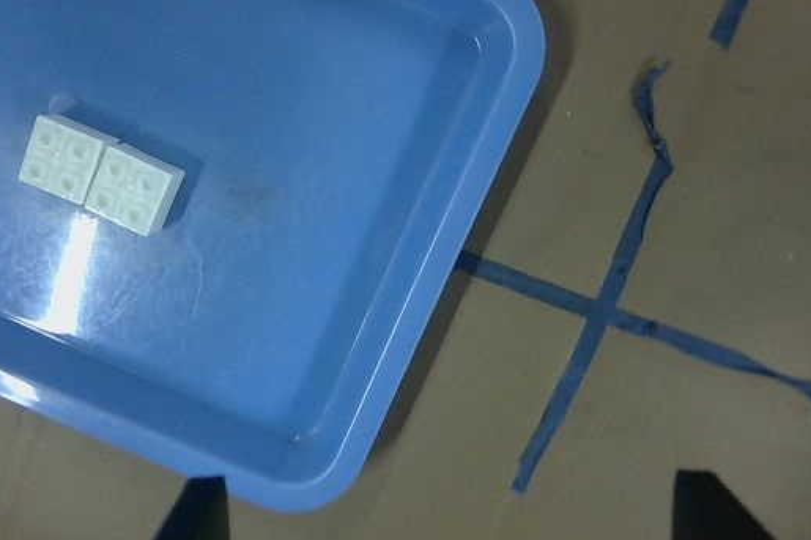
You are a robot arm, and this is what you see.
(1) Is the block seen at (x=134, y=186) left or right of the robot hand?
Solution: Confirmed: left.
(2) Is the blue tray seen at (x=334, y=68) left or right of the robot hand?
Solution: Confirmed: left.
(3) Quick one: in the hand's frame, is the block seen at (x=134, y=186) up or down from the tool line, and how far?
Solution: Move the gripper 5.6 cm up.
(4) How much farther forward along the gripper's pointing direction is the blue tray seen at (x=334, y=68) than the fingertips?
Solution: About 19.3 cm.
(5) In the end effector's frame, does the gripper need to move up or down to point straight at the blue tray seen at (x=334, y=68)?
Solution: You'd move up.
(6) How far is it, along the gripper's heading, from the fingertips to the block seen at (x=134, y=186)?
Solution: 18.1 cm.
